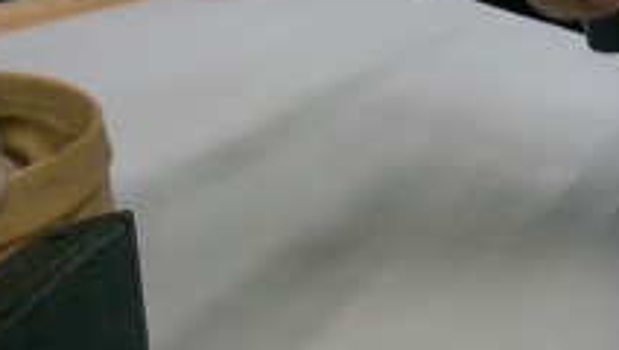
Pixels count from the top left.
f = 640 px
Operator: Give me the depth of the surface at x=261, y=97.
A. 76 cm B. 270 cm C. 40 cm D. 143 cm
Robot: C
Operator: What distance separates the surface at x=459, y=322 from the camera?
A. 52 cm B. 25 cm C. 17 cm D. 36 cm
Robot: B
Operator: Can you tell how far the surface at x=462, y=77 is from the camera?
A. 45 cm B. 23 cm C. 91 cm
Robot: A
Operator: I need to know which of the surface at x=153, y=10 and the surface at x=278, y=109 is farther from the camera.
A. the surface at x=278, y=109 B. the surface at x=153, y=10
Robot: B
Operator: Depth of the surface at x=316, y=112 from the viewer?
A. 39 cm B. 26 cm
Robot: A
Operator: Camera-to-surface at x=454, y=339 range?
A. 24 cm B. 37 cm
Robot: A
